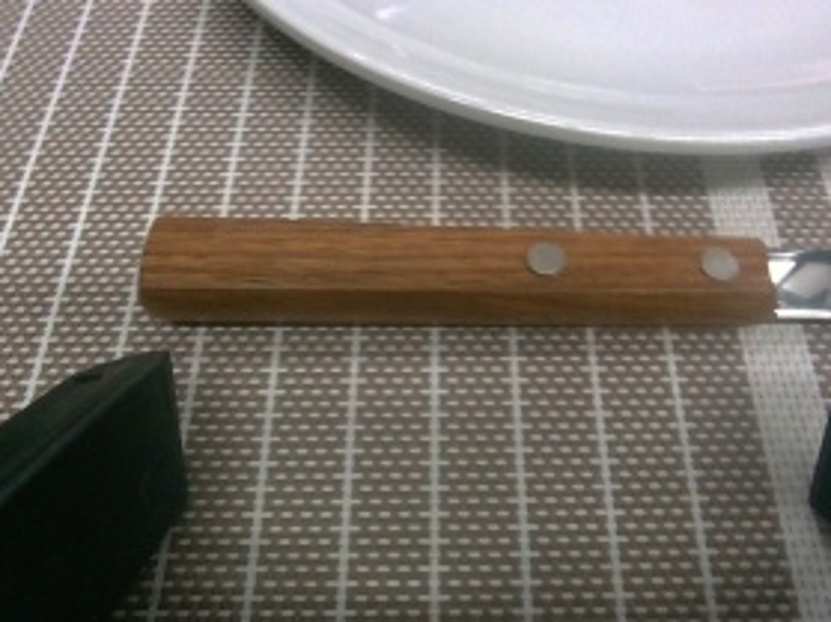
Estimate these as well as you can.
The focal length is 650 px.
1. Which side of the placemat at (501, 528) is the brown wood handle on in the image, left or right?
Left.
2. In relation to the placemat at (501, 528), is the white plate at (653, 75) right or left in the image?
Right.
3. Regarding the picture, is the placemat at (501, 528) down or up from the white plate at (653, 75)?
Down.
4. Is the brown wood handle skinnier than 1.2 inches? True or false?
True.
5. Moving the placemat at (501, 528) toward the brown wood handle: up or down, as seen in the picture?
Up.
